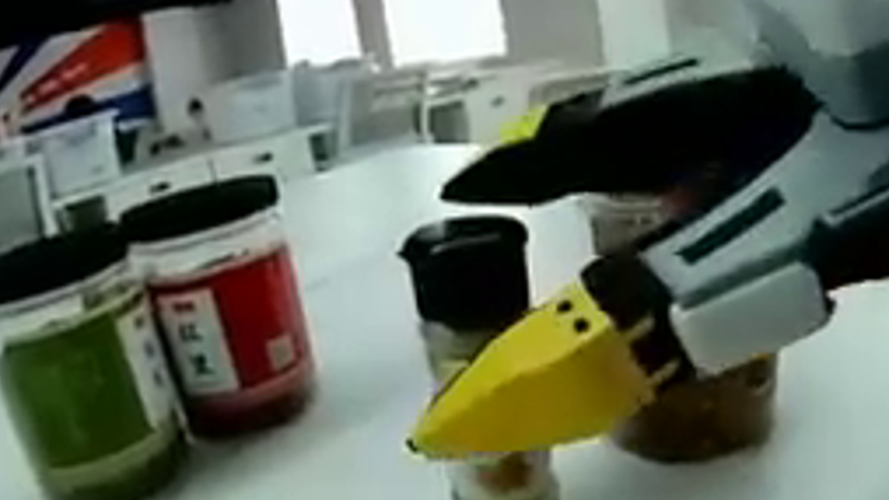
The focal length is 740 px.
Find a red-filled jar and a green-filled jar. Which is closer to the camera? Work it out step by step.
Red-filled jar: pixel (211, 256), depth ~ 33.8 cm
Green-filled jar: pixel (61, 312), depth ~ 28.3 cm
Depths: 28.3 < 33.8
Answer: green-filled jar
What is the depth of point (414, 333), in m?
0.467
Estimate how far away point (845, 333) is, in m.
0.359
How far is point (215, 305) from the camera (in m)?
0.344
